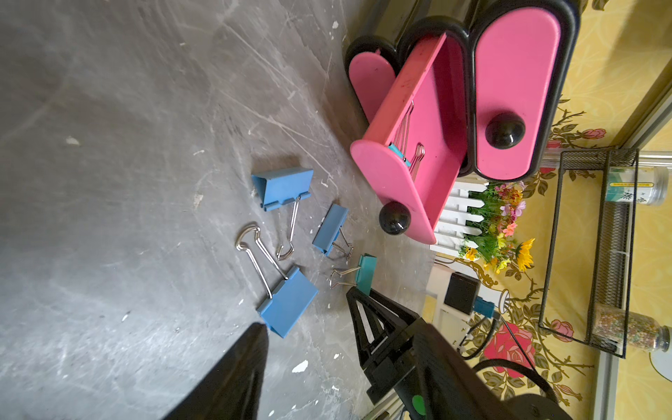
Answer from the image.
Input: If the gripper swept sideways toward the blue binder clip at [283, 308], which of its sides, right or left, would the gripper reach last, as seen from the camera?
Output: left
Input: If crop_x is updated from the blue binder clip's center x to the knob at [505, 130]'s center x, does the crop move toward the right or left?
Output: right
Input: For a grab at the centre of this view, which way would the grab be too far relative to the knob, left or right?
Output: left
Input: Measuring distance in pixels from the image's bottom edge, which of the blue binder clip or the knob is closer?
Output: the blue binder clip
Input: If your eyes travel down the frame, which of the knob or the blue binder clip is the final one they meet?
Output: the blue binder clip
